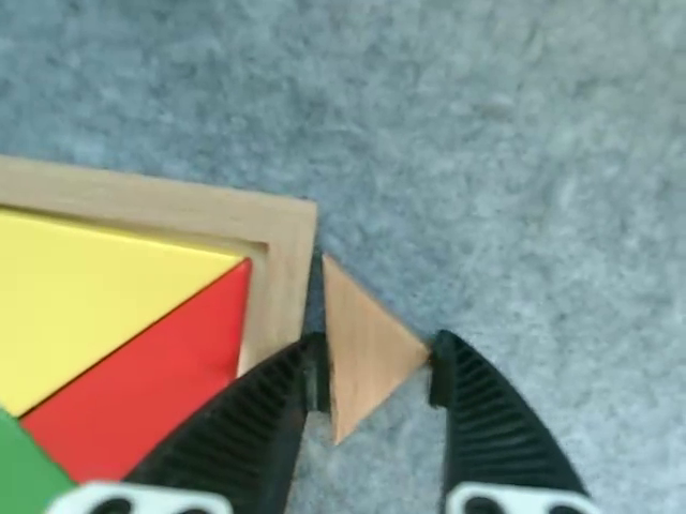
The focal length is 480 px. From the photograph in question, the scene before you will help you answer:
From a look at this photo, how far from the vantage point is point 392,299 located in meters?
0.12

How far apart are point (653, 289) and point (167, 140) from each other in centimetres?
12.1

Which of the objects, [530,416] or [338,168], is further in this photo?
[338,168]

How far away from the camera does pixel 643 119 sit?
11.0cm

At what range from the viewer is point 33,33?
0.11m

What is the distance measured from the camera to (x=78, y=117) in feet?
0.36

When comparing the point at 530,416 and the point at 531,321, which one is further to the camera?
the point at 531,321

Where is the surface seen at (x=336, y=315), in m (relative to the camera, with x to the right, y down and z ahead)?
(-0.004, 0.014, 0.115)

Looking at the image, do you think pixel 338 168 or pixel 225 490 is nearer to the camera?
pixel 225 490

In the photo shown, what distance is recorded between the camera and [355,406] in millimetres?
116

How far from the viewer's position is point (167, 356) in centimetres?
11.3

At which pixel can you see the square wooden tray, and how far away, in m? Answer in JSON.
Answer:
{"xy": [282, 229], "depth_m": 0.107}

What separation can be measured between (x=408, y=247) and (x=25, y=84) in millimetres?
96

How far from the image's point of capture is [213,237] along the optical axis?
0.11 meters

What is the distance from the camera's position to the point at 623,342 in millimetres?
121

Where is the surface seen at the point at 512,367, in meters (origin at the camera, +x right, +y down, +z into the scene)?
(0.040, 0.028, 0.123)

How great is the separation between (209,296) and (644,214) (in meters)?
0.10

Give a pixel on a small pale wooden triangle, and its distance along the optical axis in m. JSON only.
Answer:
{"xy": [364, 320], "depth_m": 0.115}
